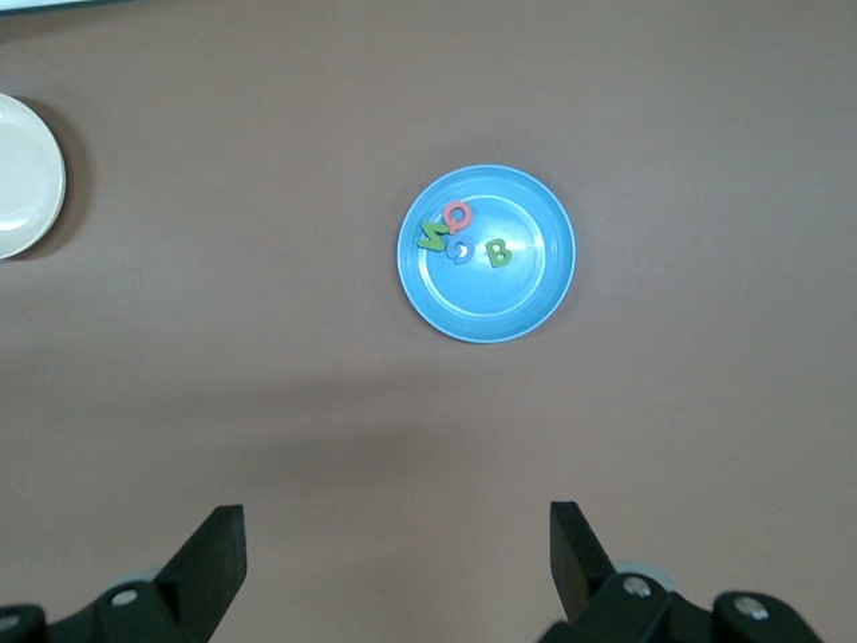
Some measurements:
need width of the blue plate
(a) 51 cm
(b) 20 cm
(c) 12 cm
(d) 32 cm
Answer: (b)
